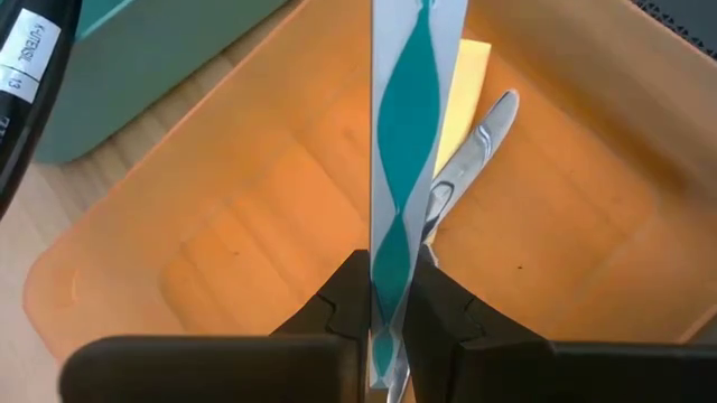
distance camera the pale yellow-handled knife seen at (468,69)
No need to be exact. Roughly 7 in.
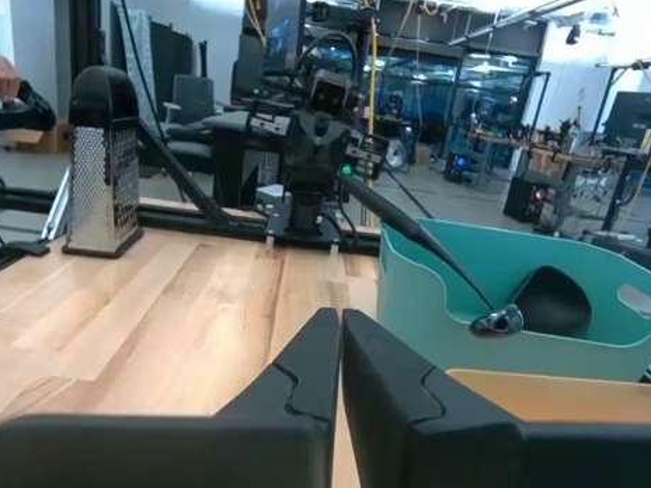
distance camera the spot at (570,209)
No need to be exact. Roughly 204 in.
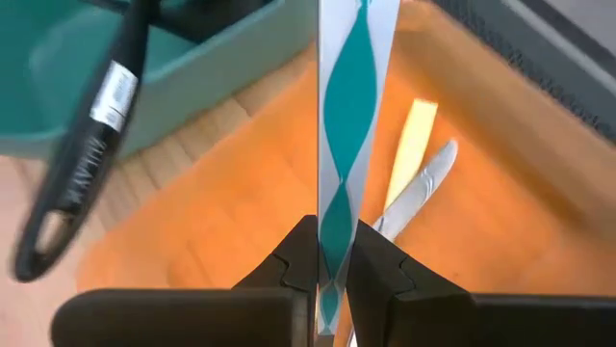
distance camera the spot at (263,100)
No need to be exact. Roughly 10 in.
